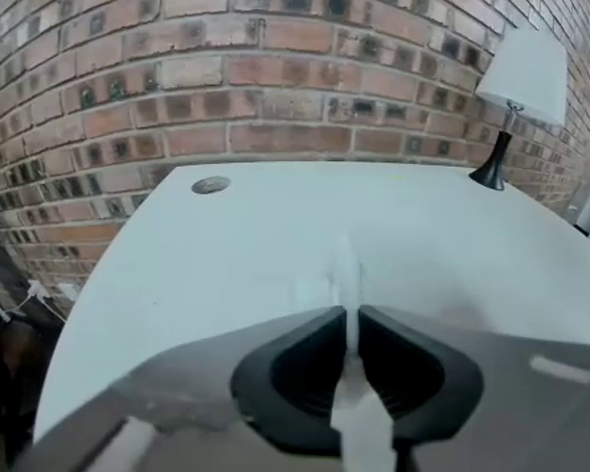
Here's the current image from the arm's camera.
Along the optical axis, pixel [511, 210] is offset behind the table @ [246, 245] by 35 mm.
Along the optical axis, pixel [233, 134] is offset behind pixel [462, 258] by 169 mm.
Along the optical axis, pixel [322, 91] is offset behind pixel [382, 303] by 151 mm.
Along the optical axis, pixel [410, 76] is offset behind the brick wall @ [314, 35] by 38 mm.
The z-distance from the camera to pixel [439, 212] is 241 mm.
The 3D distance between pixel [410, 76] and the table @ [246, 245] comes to 425 mm.
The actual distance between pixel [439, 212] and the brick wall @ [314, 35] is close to 358 mm.
